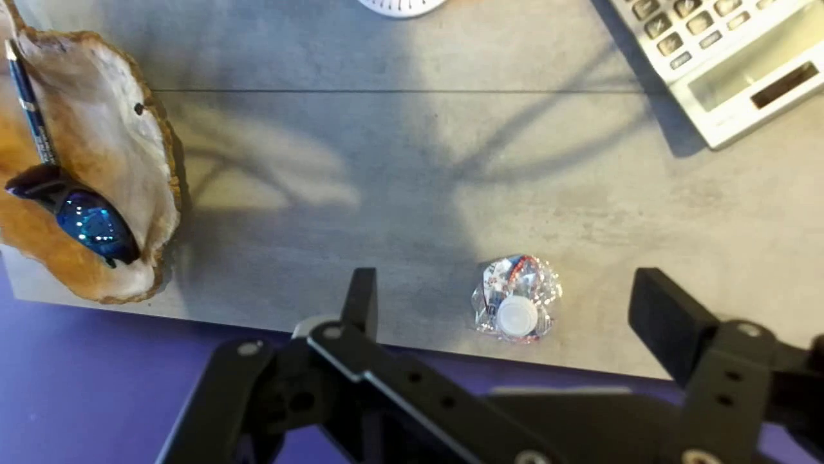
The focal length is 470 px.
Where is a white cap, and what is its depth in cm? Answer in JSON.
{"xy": [516, 319], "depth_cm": 34.5}
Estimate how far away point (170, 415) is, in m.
0.499
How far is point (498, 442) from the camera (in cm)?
7.3
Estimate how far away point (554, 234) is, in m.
0.377
